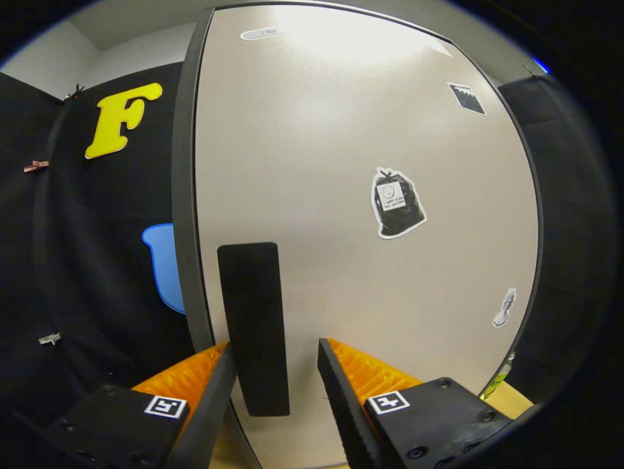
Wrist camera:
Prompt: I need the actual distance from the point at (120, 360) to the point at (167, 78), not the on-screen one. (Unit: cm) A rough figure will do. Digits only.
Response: 116

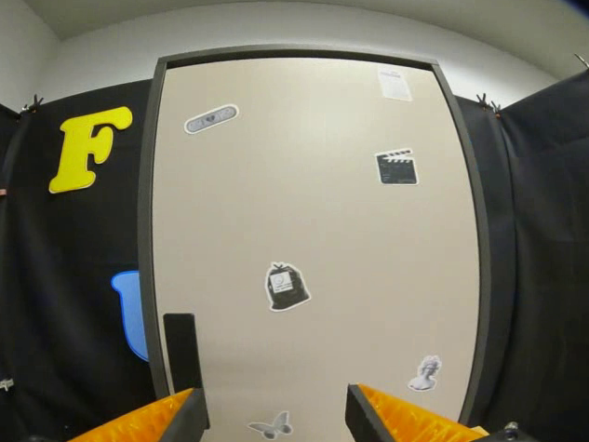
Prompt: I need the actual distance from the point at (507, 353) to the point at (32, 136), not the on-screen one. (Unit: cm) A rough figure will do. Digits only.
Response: 200

